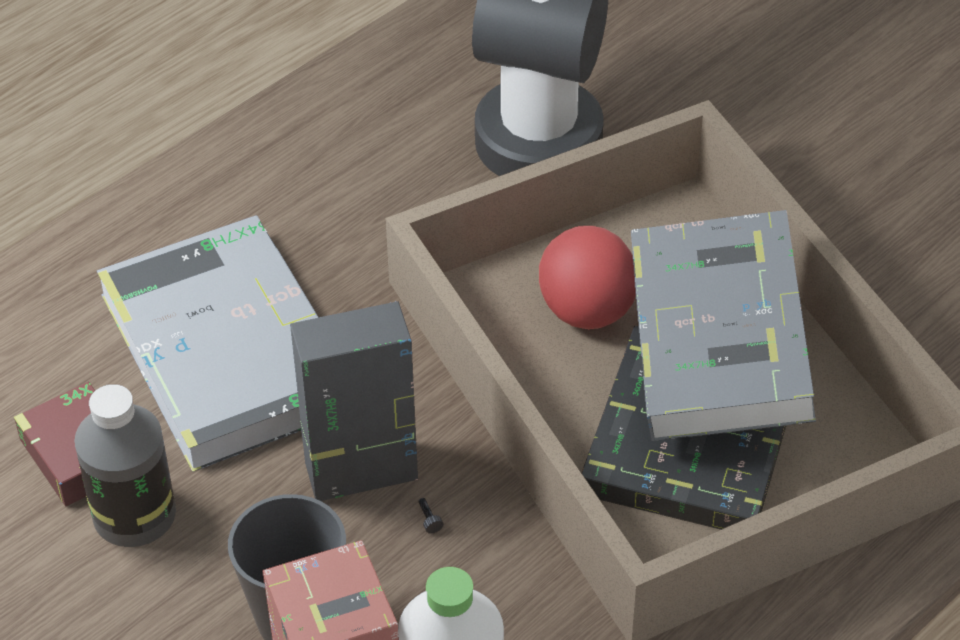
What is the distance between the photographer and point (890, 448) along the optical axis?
166.5 cm

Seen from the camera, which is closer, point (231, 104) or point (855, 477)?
point (855, 477)

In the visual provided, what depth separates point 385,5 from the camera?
3.161 meters

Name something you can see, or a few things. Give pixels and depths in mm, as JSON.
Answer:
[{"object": "bottle", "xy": [125, 469], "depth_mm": 1544}, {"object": "book", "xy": [721, 326], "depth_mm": 1628}]

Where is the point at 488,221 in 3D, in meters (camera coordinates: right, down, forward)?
(0.007, -0.080, 1.774)

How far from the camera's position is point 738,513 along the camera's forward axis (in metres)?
1.597

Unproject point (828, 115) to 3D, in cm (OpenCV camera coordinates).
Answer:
(30.8, -18.1, 191.9)

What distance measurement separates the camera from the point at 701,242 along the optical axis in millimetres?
1679

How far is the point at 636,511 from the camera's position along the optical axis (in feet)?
5.337

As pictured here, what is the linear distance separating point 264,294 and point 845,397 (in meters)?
0.467

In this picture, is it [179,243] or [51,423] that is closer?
[51,423]

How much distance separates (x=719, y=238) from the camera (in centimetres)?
167.9

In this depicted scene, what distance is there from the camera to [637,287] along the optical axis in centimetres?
166.4

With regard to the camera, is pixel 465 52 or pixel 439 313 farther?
pixel 465 52

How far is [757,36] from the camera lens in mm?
1990

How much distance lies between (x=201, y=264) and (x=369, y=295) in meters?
0.139

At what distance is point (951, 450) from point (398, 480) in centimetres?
41.0

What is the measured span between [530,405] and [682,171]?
0.339 m
